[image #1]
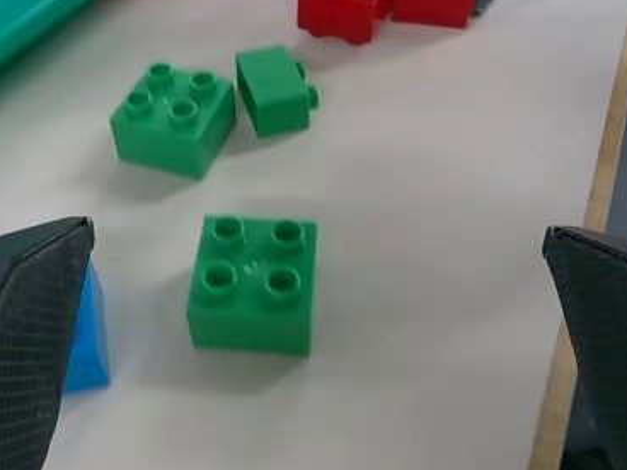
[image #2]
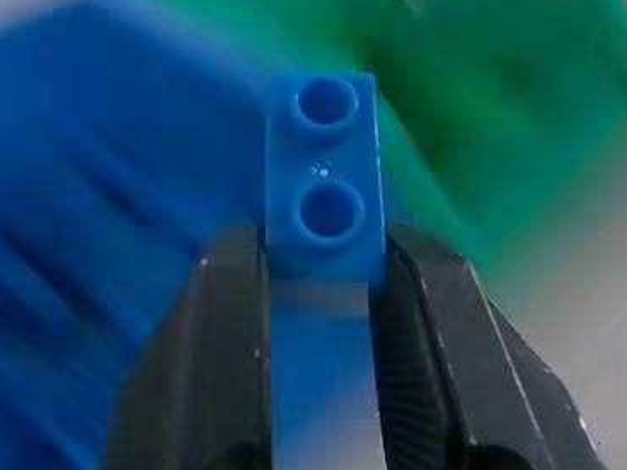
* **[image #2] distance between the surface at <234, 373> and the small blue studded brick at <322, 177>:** 3 centimetres
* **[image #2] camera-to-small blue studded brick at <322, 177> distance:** 9 centimetres
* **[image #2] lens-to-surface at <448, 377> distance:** 6 centimetres
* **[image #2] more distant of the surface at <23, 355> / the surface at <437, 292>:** the surface at <23, 355>
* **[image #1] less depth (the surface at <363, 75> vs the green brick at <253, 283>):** the green brick at <253, 283>
